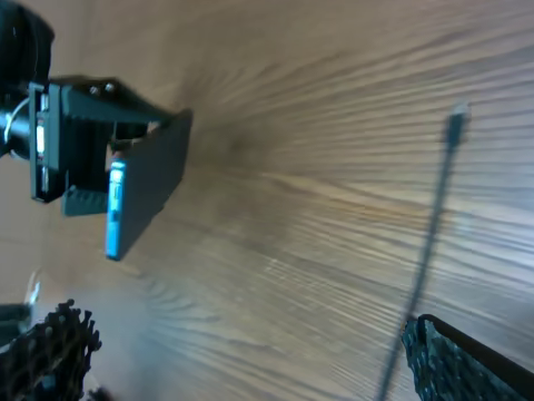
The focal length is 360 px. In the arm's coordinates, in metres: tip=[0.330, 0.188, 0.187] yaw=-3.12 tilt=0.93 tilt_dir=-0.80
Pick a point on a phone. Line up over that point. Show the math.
Phone: pixel (141, 189)
Where the gripper would land: (459, 296)
Gap right in the image ≈ -0.152 m
Gap up in the image ≈ 0.069 m
Image right, in the arm's axes = (cos(yaw), sin(yaw)) = (cos(-3.12), sin(-3.12)) = (-1.000, -0.022)
Image up, in the arm's axes = (-sin(yaw), cos(yaw)) = (0.022, -1.000)
Move = gap right × image right + gap up × image up = -0.152 × (-1.000, -0.022) + 0.069 × (0.022, -1.000) = (0.154, -0.066) m
Target = tip + move = (0.330, 0.188) + (0.154, -0.066) = (0.484, 0.122) m
Distance to move = √(0.154² + (-0.066)²) = 0.168 m
Lined up already (within 0.02 m)? 0.168 ≥ 0.02, so no
